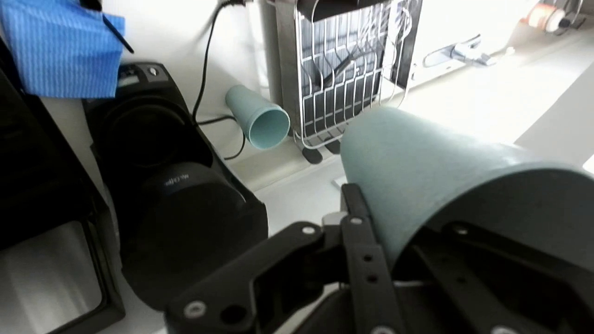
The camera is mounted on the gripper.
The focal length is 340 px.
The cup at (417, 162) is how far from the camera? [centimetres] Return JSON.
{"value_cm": 13.1}
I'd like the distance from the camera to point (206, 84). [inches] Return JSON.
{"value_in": 27.2}
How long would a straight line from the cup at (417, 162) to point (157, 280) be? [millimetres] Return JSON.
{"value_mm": 441}
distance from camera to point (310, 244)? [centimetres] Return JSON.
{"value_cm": 11.4}
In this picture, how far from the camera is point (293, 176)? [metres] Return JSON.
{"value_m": 0.859}
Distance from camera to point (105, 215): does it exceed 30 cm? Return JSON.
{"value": true}
